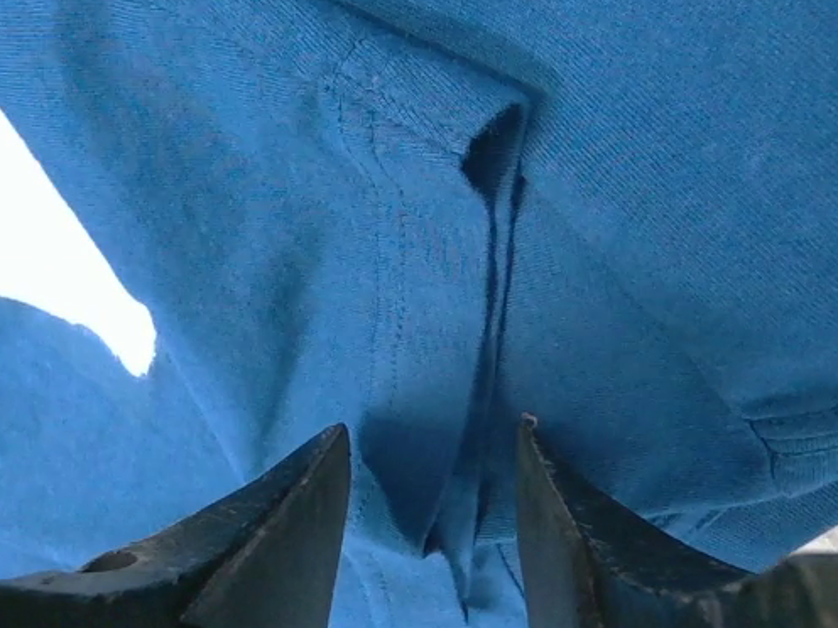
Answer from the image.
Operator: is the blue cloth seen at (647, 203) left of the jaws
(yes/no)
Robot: no
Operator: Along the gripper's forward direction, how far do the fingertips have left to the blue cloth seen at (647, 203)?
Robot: Close to 0.9cm.
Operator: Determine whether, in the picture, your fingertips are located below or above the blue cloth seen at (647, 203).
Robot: In the picture, the fingertips are below the blue cloth seen at (647, 203).
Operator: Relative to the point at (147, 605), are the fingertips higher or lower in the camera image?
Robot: In the camera image, the fingertips appear higher than the point at (147, 605).
